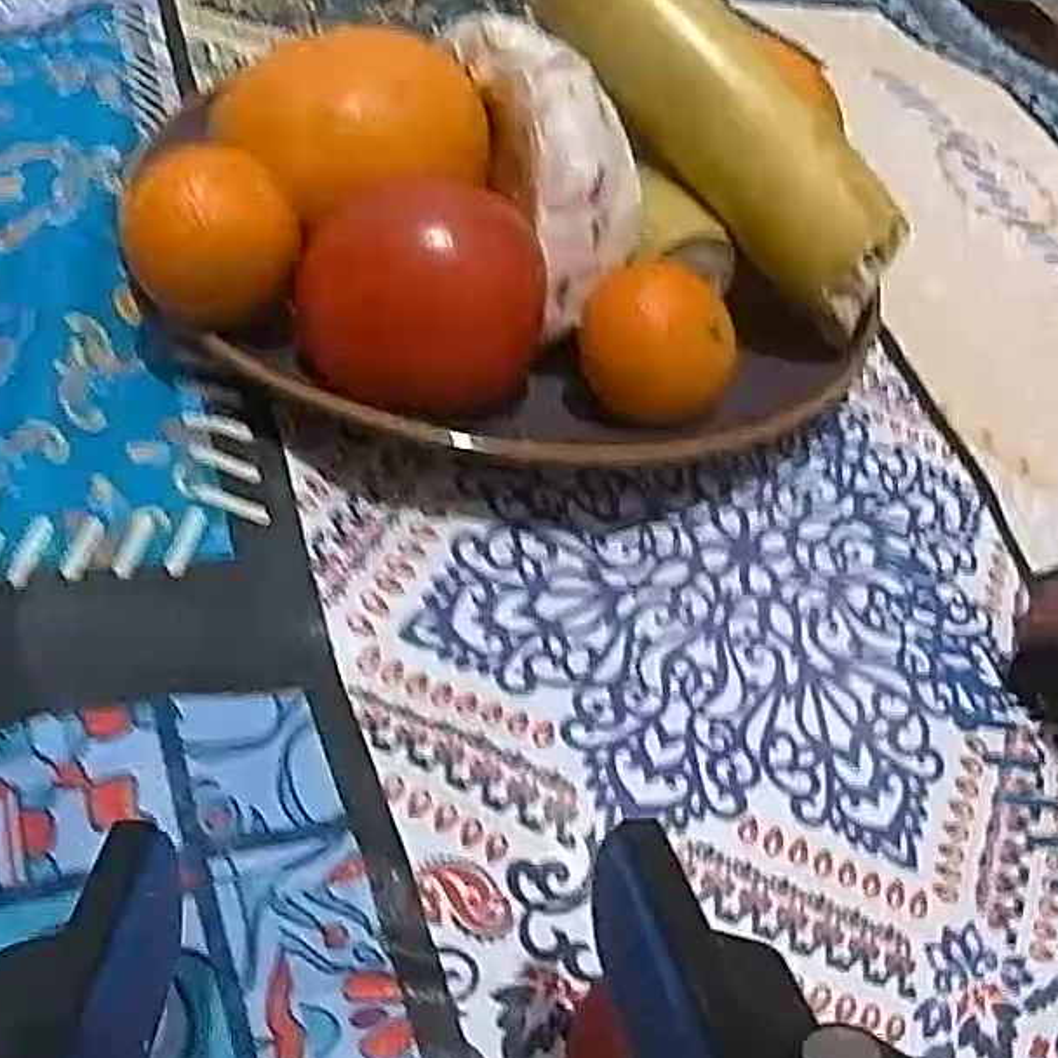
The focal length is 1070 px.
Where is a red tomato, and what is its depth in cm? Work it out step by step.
Position in the image: (423, 282)
Endpoints: (297, 283), (542, 306)
Size in pixels = √((542 - 297)² + (306 - 283)²) = 246 px
Physical size ≈ 4.8 cm
Distance from the camera = focal length × physical size / size in pixels = 1070 × 4.8 / 246 = 20.9 cm
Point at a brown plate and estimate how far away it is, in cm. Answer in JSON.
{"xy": [790, 376], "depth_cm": 23.2}
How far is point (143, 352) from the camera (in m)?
0.230
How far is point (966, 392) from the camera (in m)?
0.262
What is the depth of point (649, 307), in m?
0.204
